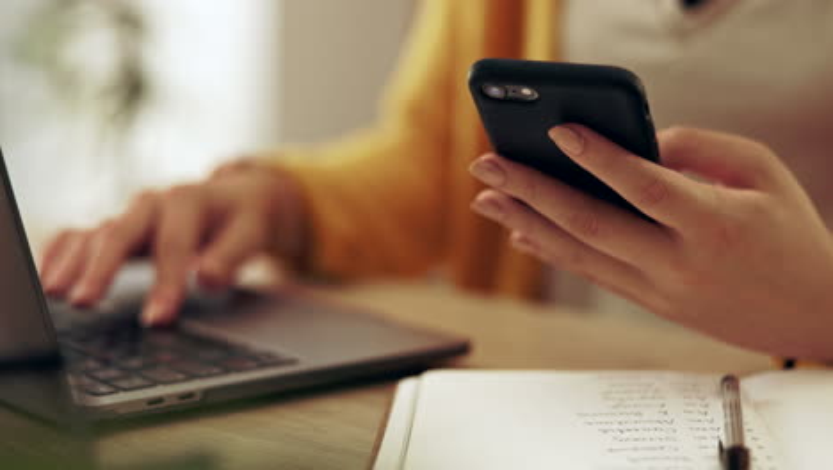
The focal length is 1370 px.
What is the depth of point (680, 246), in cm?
62.2
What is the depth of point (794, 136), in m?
0.869
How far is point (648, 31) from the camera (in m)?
0.916
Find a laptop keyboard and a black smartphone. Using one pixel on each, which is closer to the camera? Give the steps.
Laptop keyboard: at (152, 356), depth ≈ 66.2 cm
Black smartphone: at (559, 104), depth ≈ 57.5 cm
Depths: 57.5 < 66.2
Closer to the camera: black smartphone
